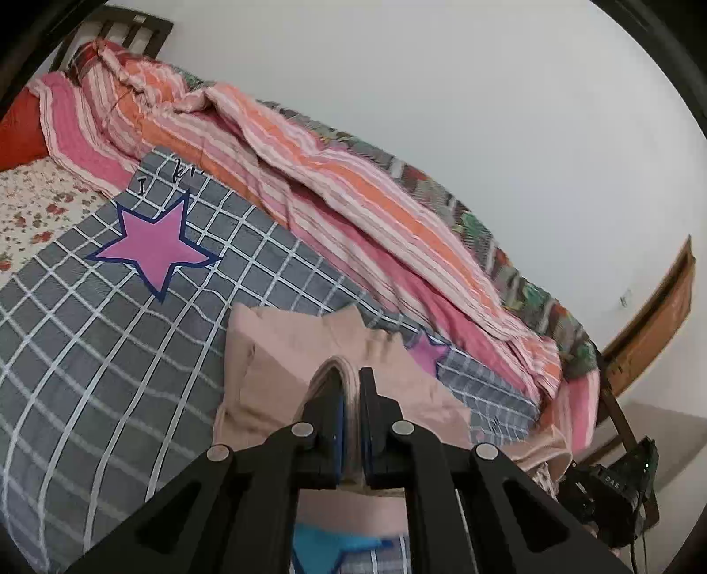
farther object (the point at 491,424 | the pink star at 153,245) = point at 491,424
